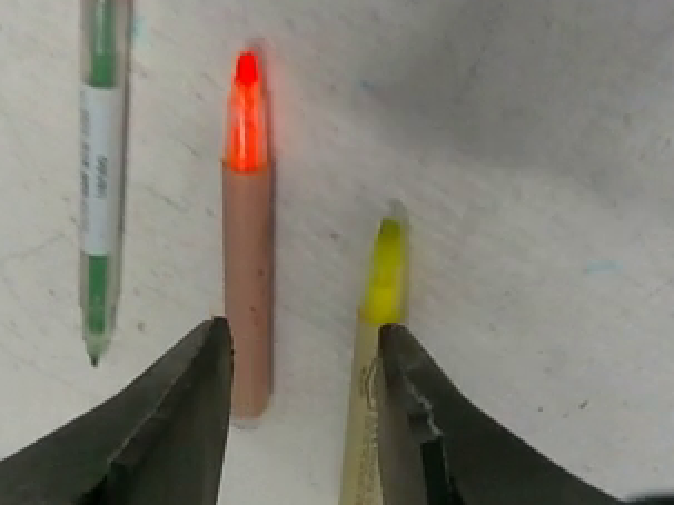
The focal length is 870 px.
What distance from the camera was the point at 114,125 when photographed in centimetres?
20.3

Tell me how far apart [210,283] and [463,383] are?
0.229ft

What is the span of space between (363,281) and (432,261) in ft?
0.063

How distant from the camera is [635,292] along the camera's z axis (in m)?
0.186

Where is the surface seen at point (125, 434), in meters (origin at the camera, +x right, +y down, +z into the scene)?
(-0.023, 0.020, 0.095)

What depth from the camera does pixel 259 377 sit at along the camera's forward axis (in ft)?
0.753

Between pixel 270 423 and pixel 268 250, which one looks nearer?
pixel 268 250

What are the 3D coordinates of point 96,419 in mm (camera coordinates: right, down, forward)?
(-28, 19, 101)

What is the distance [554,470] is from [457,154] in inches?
4.19

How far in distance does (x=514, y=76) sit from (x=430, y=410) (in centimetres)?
8.8

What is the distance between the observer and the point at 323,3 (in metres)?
0.176

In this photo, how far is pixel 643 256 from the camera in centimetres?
18.1

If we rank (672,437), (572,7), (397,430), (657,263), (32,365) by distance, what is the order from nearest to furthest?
(397,430)
(572,7)
(657,263)
(672,437)
(32,365)

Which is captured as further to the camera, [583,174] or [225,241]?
[225,241]

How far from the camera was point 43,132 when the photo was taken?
0.221 meters

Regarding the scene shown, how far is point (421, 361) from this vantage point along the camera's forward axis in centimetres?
12.5

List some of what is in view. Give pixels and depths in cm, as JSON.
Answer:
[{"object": "uncapped orange pen", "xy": [252, 248], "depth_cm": 20.6}, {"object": "green pen", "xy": [101, 78], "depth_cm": 19.8}]

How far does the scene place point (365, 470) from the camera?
239mm
